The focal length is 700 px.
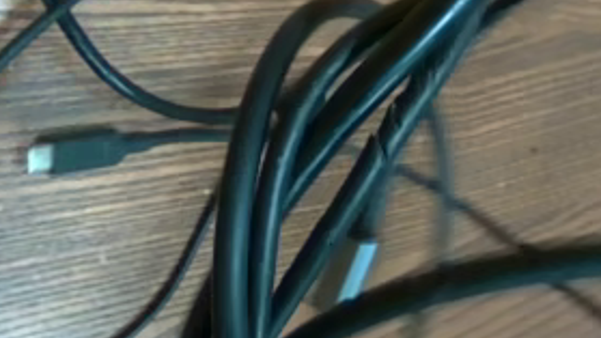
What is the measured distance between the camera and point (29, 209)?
0.690 ft

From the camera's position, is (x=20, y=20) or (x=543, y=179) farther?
(x=543, y=179)

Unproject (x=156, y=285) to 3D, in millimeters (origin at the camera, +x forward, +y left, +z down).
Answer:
(242, 51, 41)

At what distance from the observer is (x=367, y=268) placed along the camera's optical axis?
29.7 cm

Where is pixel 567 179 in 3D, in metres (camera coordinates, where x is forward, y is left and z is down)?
(0.368, -0.136, 0.006)

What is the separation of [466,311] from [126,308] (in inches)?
7.00

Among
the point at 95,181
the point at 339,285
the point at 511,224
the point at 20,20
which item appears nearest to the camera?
the point at 20,20

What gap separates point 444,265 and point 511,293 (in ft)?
0.183

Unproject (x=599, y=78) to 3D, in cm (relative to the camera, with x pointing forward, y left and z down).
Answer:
(36.4, -15.0, -4.5)

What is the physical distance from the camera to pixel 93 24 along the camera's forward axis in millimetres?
210

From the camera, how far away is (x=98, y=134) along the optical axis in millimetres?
218

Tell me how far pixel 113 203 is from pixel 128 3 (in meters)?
0.064

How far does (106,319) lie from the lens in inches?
9.19

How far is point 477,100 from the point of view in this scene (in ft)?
1.038

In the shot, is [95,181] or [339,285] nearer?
[95,181]

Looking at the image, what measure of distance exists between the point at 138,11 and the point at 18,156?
0.191ft

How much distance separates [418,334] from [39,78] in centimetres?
20.9

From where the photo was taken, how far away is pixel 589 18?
349 millimetres

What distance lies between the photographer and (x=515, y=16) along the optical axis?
0.318 m

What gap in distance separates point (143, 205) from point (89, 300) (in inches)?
1.43

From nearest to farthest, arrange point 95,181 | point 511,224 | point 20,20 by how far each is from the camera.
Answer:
1. point 20,20
2. point 95,181
3. point 511,224

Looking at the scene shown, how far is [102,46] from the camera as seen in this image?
21.3 centimetres
